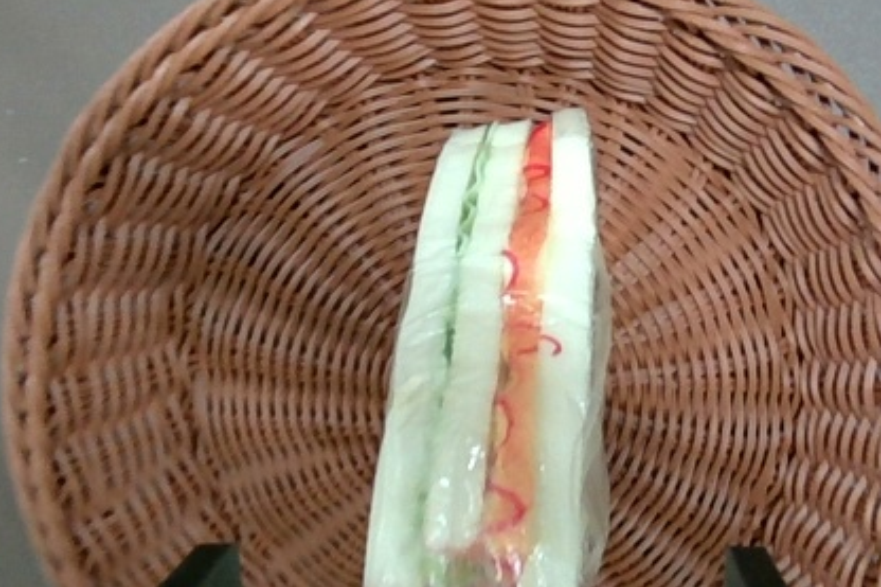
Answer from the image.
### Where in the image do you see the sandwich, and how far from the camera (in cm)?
<496, 359>, 19.9 cm

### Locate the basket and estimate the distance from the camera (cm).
<778, 200>, 26.8 cm

